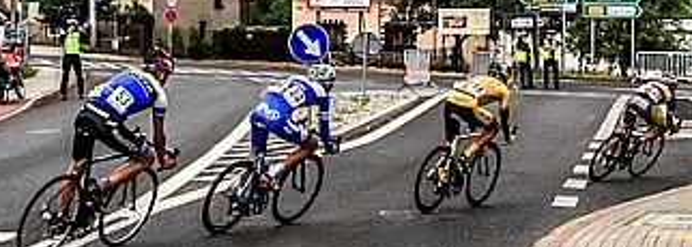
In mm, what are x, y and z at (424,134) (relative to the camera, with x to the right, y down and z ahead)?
(1280, 174, 27242)

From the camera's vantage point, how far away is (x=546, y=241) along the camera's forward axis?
47.4ft

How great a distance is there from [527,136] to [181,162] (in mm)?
7325

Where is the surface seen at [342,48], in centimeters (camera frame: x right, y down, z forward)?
(-13, -295, 6469)

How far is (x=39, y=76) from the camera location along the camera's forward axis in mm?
42070

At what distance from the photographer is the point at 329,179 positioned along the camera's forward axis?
20.0m

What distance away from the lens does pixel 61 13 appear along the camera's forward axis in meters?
72.4

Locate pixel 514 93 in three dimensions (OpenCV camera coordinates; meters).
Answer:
(4.00, -0.72, 39.67)

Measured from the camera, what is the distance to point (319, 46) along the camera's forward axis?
25524 mm

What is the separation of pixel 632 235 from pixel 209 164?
7.88 metres

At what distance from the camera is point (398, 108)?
3158cm

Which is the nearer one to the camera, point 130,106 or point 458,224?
point 130,106

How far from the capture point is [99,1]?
7101cm

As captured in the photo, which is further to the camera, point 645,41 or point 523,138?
point 645,41

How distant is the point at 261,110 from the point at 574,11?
4156 centimetres

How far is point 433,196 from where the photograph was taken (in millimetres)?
16802

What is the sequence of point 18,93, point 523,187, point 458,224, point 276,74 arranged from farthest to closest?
point 276,74 → point 18,93 → point 523,187 → point 458,224

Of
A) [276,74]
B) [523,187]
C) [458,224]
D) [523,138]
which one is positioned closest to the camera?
[458,224]

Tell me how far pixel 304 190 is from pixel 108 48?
5488 centimetres

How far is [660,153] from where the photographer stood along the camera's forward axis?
78.7ft

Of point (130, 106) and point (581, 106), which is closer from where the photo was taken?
point (130, 106)

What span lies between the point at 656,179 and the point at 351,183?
4.08 m

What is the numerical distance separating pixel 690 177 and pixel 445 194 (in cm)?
580
